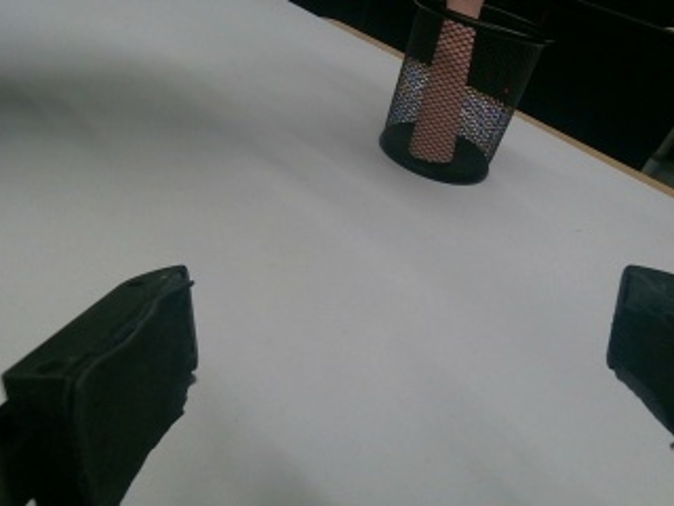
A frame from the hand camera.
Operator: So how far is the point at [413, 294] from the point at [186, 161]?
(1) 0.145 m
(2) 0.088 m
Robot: 1
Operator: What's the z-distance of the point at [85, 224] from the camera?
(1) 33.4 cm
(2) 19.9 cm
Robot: 2
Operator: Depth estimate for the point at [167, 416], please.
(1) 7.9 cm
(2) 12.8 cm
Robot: 1
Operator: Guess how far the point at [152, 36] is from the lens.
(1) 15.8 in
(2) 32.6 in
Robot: 1
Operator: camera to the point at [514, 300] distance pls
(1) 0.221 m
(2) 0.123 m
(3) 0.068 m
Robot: 1
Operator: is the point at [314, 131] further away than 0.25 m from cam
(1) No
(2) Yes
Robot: 2
